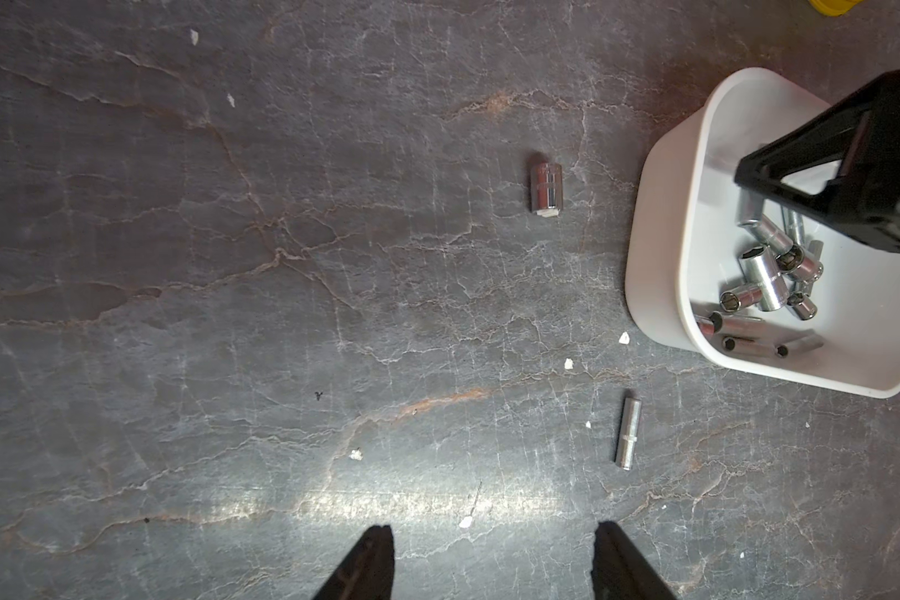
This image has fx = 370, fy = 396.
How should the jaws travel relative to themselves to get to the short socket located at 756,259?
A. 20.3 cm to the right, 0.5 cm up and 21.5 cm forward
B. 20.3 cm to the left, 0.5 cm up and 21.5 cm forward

A

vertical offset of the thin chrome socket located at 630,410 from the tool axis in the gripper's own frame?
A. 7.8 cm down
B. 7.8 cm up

A

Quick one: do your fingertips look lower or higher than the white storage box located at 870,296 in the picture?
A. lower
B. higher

A

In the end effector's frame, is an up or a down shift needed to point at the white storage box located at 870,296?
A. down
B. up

A

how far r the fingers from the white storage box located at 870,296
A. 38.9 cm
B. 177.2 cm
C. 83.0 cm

A

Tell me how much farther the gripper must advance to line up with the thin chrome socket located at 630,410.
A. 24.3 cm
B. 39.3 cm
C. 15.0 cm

C

